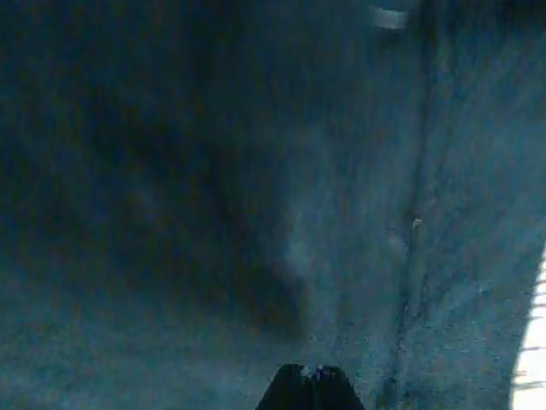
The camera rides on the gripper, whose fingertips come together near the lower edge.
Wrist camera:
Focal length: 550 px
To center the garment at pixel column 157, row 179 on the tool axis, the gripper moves 2.7 centimeters left and 3.2 centimeters up.
